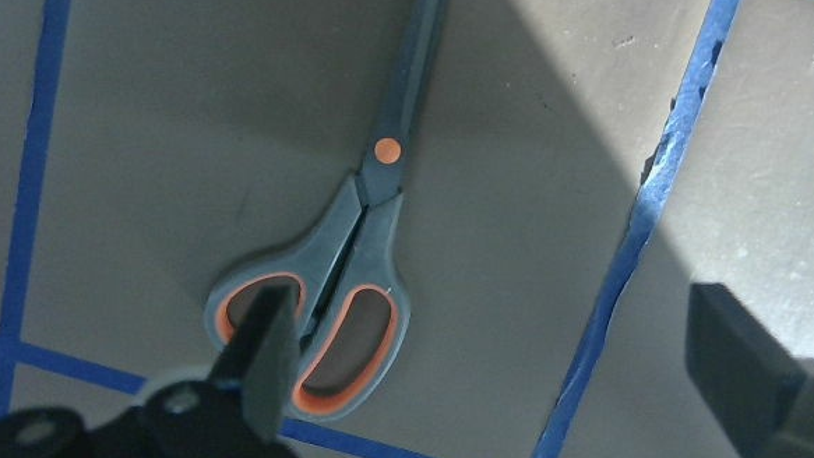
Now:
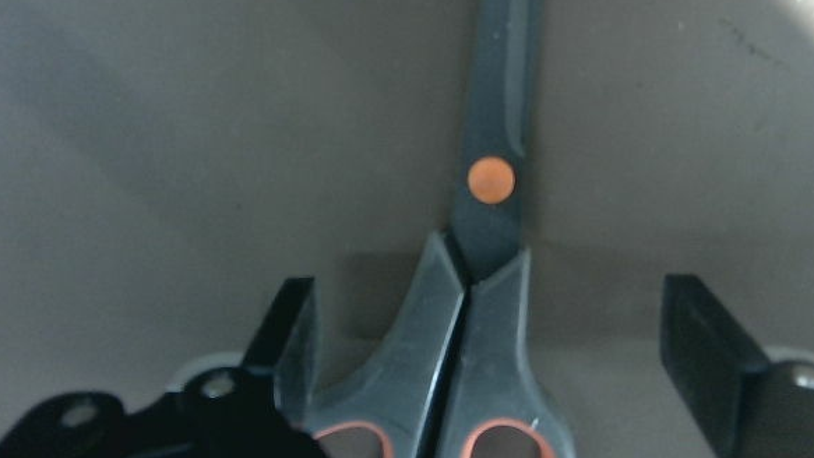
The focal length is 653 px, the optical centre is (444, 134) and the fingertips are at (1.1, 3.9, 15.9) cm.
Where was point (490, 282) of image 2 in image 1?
[378, 208]
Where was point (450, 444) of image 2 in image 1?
[339, 294]
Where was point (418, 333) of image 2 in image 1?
[332, 228]
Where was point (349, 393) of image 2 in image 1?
[286, 255]
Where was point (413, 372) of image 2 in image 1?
[325, 249]
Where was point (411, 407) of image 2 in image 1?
[320, 269]
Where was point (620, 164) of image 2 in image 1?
[463, 155]
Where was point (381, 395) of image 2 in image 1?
[305, 260]
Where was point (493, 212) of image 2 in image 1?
[386, 169]
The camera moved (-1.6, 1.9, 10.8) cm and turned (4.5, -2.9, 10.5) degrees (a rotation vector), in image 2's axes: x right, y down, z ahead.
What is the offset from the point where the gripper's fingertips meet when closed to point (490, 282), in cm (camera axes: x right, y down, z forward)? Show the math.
Same point in image 1: (378, 208)
Lens distortion: small
Corrected for the turn = (378, 208) rotated by (-4.5, 2.9, -10.5) degrees = (430, 268)
Disparity in x = 430 - 490 = -60 px
Pixels from centre = 430 - 444 = -14 px
Depth = (focal length * move right - pixels from centre * move ahead) / disparity = (653 * (-1.6) - (-14) * 10.8) / (-60) = (-1044.8 - (-151.2)) / (-60) = -893.6 / (-60) = 14.9 cm
Right of the camera = (x - centre x) * depth / focal length = (490 - 444) * 14.9 / 653 = 1.0 cm
Down from the camera = (y - centre y) * depth / focal length = (282 - 134) * 14.9 / 653 = 3.4 cm
From the fingertips = (right, down, depth) - fingertips = (1.0, 3.4, 14.9) - (1.1, 3.9, 15.9) = (-0.1, -0.5, -1.0) cm
Between the fingers? yes
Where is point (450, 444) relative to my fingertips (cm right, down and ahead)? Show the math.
Same point in image 1: (339, 294)
Lens distortion: small
Corrected for the turn = (339, 294) rotated by (-4.5, 2.9, -10.5) degrees = (407, 362)
Disparity in y = 362 - 444 = -82 px
Pixels from centre = 362 - 134 = 228 px
Depth = (focal length * move down - pixels from centre * move ahead) / disparity = (653 * 1.9 - 228 * 10.8) / (-82) = (1240.7 - 2462.4) / (-82) = -1221.7 / (-82) = 14.9 cm
Right of the camera = (x - centre x) * depth / focal length = (450 - 444) * 14.9 / 653 = 0.1 cm
Down from the camera = (y - centre y) * depth / focal length = (444 - 134) * 14.9 / 653 = 7.1 cm
From the fingertips = (right, down, depth) - fingertips = (0.1, 7.1, 14.9) - (1.1, 3.9, 15.9) = (-1.0, 3.2, -1.0) cm
Between the fingers? no
